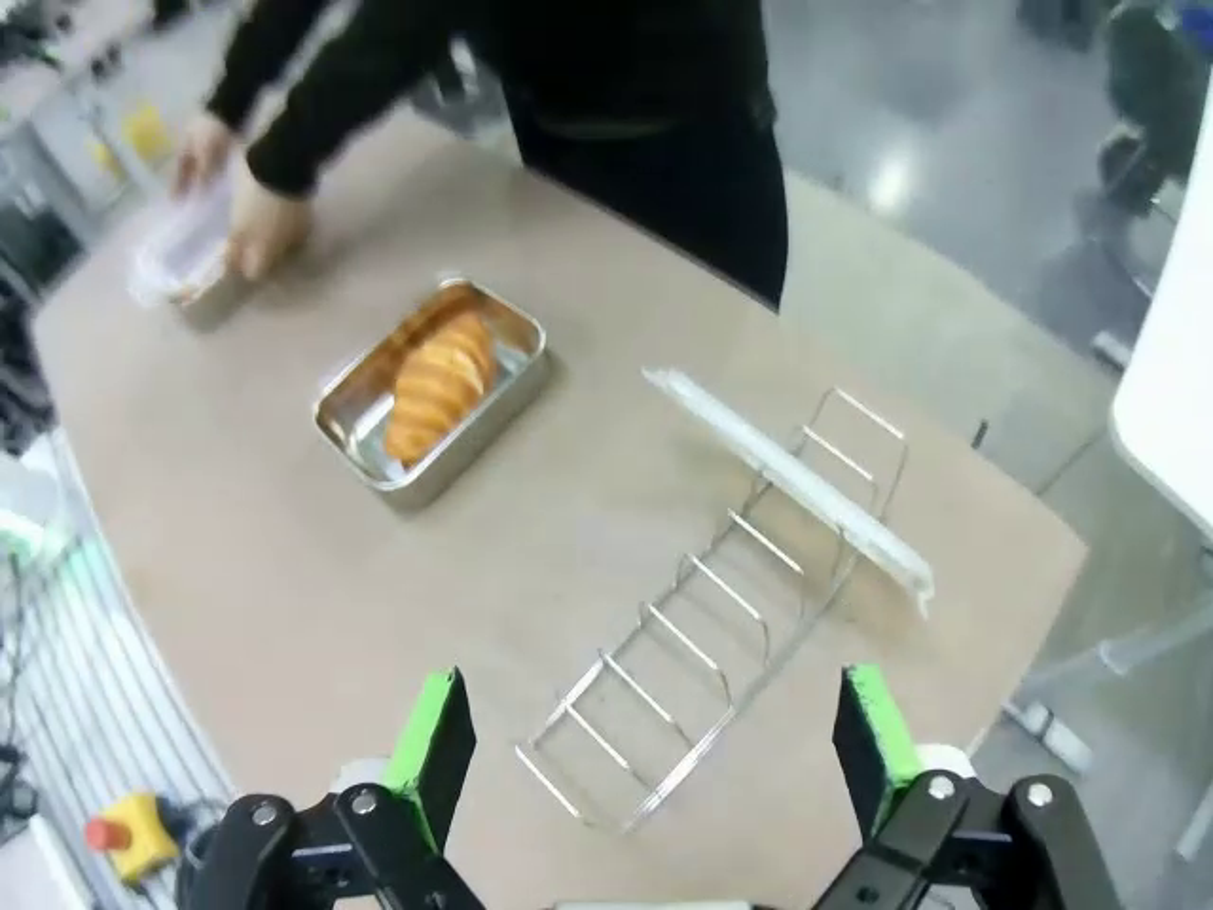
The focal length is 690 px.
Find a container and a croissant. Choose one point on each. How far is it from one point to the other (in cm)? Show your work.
Container: at (355, 402), depth ≈ 56.6 cm
Croissant: at (444, 378), depth ≈ 54.5 cm
Difference in the image plane ≈ 8.7 cm
Depth difference = 56.6 − 54.5 = 2.1 cm
Distance = √(difference in the image plane² + depth difference²) = √(8.7² + 2.1²) = 8.9 cm
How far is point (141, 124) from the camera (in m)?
2.555
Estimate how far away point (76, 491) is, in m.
0.783
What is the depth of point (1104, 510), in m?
1.325
